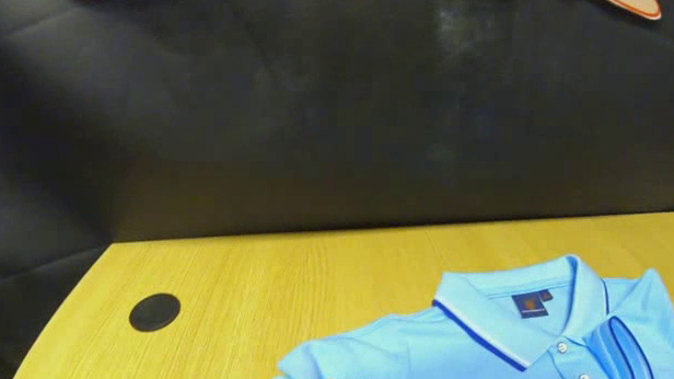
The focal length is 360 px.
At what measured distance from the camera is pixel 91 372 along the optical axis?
19.7 centimetres

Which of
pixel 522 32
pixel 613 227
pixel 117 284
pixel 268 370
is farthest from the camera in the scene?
pixel 613 227

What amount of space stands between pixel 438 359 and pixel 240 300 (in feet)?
0.58

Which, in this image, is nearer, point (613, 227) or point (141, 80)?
point (141, 80)

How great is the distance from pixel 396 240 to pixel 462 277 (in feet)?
0.32

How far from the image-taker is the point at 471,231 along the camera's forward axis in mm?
371

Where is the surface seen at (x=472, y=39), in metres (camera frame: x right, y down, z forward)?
(0.119, -0.161, 0.278)

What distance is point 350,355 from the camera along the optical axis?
217 mm

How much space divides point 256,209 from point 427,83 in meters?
0.22

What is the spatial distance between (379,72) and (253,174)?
0.534ft

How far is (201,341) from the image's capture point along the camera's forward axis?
238mm

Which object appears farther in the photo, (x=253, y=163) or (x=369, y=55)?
(x=253, y=163)

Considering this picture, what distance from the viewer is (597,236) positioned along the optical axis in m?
0.35

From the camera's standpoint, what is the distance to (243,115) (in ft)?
1.01

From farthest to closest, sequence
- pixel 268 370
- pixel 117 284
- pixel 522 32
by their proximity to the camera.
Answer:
pixel 117 284, pixel 522 32, pixel 268 370

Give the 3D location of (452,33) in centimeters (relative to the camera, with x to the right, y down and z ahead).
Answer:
(9.9, -16.4, 27.6)

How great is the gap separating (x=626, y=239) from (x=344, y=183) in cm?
37.0

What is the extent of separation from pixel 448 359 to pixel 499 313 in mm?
64

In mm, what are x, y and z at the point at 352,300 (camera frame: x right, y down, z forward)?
(13, 105, 277)

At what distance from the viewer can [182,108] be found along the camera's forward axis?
0.984 feet

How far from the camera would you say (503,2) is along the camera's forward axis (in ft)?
0.84

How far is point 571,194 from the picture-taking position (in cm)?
36.1
